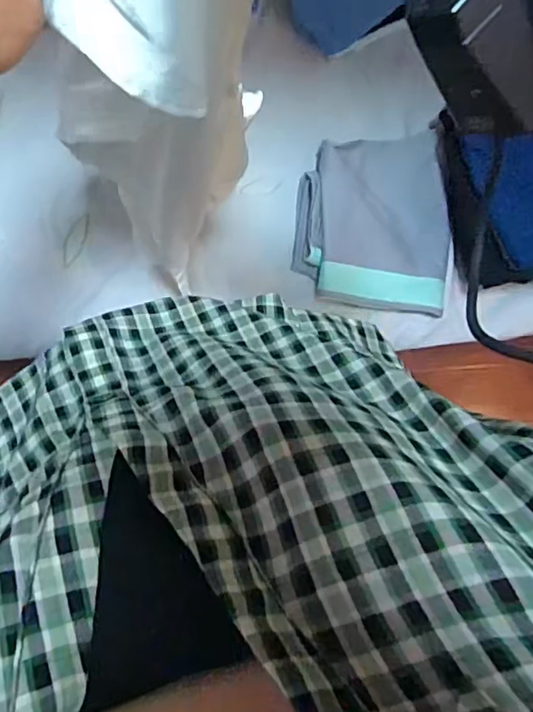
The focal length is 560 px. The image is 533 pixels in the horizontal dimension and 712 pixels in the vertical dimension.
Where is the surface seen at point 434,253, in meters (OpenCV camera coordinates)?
(0.270, -0.165, 0.906)

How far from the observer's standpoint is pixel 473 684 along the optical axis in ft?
0.546

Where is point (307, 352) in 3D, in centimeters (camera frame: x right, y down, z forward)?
(2.2, -0.2, 30.8)

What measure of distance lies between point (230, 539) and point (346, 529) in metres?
0.042

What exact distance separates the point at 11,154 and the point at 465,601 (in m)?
0.833

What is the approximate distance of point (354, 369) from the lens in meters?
0.289

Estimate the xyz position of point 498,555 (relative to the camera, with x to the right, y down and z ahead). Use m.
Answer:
(0.073, 0.063, 0.177)

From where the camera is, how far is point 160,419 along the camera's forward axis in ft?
0.822

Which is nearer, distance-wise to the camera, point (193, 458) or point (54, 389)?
point (193, 458)

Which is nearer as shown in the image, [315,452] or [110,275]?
[315,452]

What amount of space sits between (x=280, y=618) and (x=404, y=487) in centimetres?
6.1

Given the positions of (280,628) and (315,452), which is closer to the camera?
(280,628)

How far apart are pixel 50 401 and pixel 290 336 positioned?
0.462 ft

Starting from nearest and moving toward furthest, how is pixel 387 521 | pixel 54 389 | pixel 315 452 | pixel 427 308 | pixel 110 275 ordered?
pixel 387 521 < pixel 315 452 < pixel 54 389 < pixel 110 275 < pixel 427 308

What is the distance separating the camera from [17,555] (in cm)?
18.8

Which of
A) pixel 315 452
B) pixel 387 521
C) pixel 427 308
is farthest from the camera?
pixel 427 308

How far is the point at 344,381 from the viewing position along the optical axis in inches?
11.31

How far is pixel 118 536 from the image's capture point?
19.9 centimetres

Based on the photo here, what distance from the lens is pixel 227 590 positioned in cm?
18.2

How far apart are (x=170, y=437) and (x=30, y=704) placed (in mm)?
104

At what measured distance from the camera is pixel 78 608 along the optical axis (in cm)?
18.6

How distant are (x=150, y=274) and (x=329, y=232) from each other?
0.883 feet

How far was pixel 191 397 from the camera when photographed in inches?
9.86
